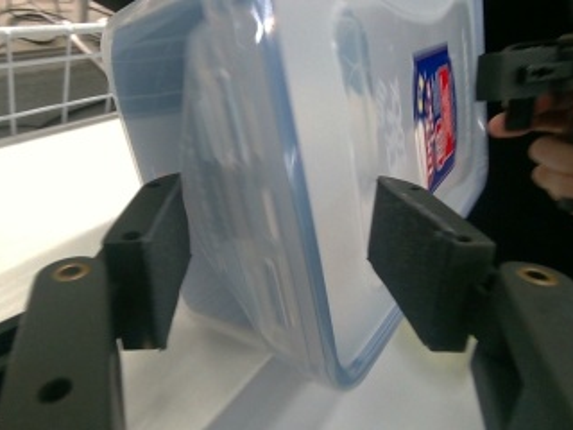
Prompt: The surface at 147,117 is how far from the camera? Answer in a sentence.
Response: From where the picture was taken, the surface at 147,117 is about 135 millimeters away.

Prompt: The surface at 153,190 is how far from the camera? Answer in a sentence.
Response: From where the picture was taken, the surface at 153,190 is about 100 millimeters away.

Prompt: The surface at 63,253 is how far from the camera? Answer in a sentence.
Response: From where the picture was taken, the surface at 63,253 is about 349 millimeters away.

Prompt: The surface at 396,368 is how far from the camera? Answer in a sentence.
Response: From where the picture was taken, the surface at 396,368 is about 438 millimeters away.

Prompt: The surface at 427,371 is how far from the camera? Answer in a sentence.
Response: From where the picture was taken, the surface at 427,371 is about 456 millimeters away.

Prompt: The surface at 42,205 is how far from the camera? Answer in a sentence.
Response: From where the picture was taken, the surface at 42,205 is about 374 millimeters away.

